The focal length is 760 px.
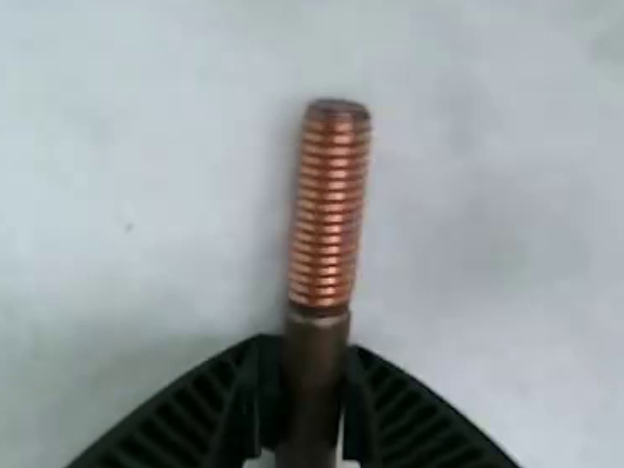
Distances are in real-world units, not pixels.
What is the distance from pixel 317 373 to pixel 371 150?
0.118 feet

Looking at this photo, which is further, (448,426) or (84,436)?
(84,436)

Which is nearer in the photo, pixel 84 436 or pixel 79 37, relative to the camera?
pixel 79 37

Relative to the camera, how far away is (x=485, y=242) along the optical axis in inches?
4.73

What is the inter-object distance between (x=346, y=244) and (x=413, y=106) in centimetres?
2.3

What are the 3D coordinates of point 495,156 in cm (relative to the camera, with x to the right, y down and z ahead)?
(2.8, -1.2, 11.5)

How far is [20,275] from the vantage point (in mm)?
124

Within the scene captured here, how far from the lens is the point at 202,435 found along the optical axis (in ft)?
0.339

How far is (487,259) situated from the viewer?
12.1cm

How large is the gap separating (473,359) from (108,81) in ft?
0.242

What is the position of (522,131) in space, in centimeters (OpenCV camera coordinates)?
(3.1, -1.5, 11.3)

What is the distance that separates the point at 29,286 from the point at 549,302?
0.279 feet

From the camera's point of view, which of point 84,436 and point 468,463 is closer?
point 468,463

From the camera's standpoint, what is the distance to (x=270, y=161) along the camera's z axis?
0.116 metres

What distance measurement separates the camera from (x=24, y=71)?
11.1cm

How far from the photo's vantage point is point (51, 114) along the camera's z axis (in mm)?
114

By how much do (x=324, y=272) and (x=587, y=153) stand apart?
0.143 ft

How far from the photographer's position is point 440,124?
113mm

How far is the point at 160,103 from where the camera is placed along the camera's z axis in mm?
113

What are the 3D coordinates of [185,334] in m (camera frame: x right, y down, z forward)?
(-0.021, 0.017, 0.128)

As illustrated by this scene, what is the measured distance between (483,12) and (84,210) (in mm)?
67
